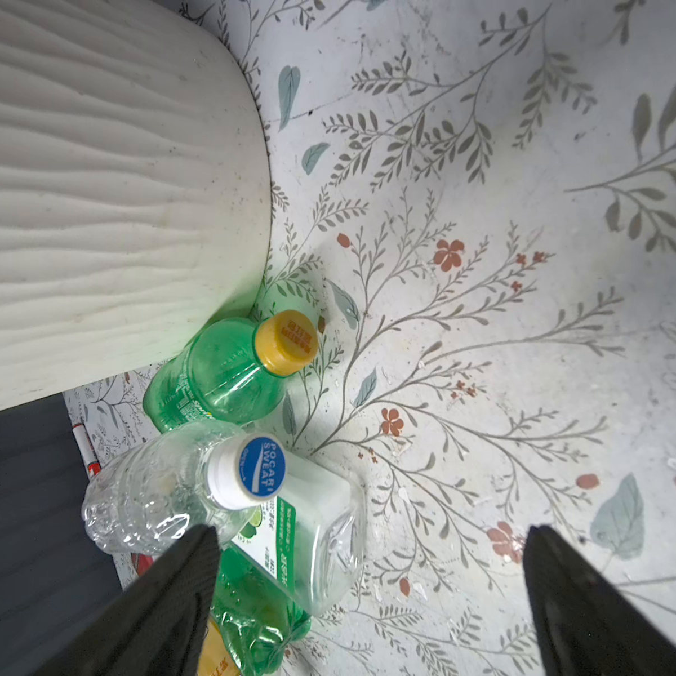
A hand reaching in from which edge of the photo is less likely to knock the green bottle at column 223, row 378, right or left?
Right.
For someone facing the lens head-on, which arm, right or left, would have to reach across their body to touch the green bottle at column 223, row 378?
Left.
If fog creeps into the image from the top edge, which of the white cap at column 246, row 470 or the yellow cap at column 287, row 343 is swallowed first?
The yellow cap.
